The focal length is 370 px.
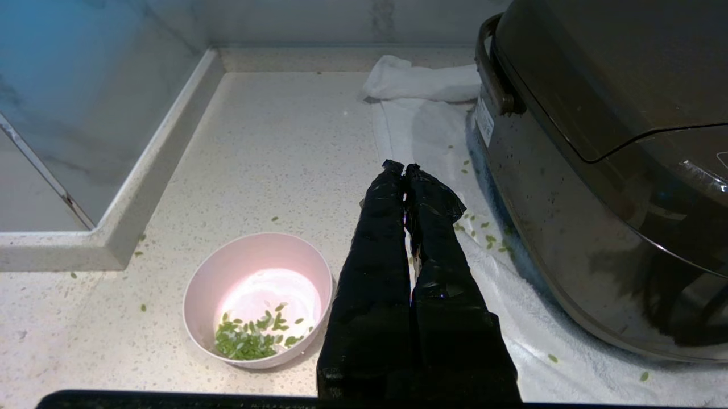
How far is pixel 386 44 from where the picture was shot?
24.70 inches

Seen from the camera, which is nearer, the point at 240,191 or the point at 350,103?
the point at 240,191

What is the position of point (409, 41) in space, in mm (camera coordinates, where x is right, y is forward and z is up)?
(72, 626, 289)

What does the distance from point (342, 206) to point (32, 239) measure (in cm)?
29.5

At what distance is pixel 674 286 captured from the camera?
0.213 m

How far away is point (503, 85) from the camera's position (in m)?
0.328

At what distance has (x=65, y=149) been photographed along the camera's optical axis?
1.007 feet

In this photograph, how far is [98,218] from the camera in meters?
0.347

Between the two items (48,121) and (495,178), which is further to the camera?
(495,178)

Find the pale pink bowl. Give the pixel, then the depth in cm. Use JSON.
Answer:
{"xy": [258, 299], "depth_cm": 33.9}

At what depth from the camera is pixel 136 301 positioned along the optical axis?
339mm

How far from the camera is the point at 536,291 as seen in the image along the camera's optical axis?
1.118ft

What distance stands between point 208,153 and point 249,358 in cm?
29.3

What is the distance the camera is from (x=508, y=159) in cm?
33.9

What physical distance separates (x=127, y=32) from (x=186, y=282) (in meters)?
0.277

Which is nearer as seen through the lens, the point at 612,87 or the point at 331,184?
the point at 612,87

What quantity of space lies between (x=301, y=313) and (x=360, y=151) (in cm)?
23.7

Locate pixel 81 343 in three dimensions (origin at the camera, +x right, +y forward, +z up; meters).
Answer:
(-0.244, 0.311, -0.114)
